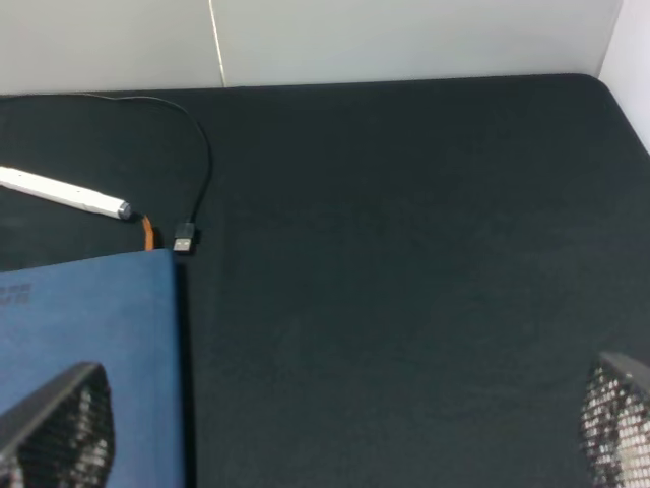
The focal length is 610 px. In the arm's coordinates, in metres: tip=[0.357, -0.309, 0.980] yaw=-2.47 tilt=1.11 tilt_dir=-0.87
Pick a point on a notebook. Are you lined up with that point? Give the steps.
Notebook: at (81, 336)
Where the gripper would land, going straight down: below the picture
Error right in the picture: about -0.169 m
Error up in the picture: about 0.161 m
Picture right, in the arm's axes = (cos(yaw), sin(yaw)) = (cos(-2.47), sin(-2.47)) = (-0.783, -0.622)
Picture up, in the arm's axes = (-sin(yaw), cos(yaw)) = (0.622, -0.783)
Move = error right * picture right + error up * picture up = -0.169 * (-0.783, -0.622) + 0.161 * (0.622, -0.783) = (0.232, -0.021) m
New position = tip + move = (0.357, -0.309) + (0.232, -0.021) = (0.589, -0.330) m
Length of the move = sqrt(0.232^2 + (-0.021)^2) = 0.233 m
Lined up (within 0.02 m)? 0.233 >= 0.02, so no
